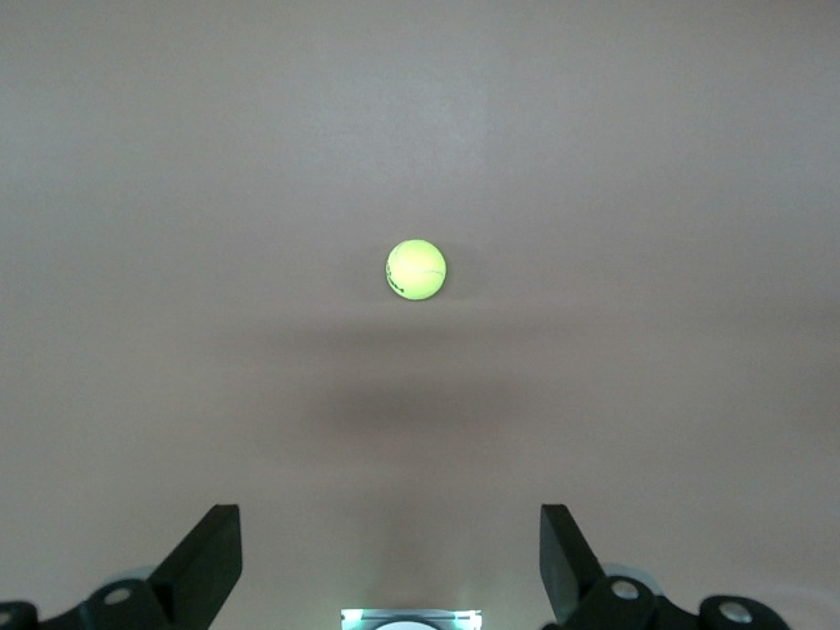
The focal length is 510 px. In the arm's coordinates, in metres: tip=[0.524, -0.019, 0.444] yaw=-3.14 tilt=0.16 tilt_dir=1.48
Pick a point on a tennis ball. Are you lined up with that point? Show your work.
Tennis ball: pixel (415, 268)
Spot straight below the gripper: (419, 287)
Gap right in the image ≈ -0.003 m
Gap up in the image ≈ 0.022 m
Image right, in the arm's axes = (cos(yaw), sin(yaw)) = (cos(-3.14), sin(-3.14)) = (-1.000, -0.002)
Image up, in the arm's axes = (-sin(yaw), cos(yaw)) = (0.002, -1.000)
Move = gap right × image right + gap up × image up = -0.003 × (-1.000, -0.002) + 0.022 × (0.002, -1.000) = (0.003, -0.022) m
New position = tip + move = (0.524, -0.019) + (0.003, -0.022) = (0.527, -0.041) m
Distance to move = √(0.003² + (-0.022)²) = 0.022 m
Lined up (within 0.02 m)? 0.022 ≥ 0.02, so no
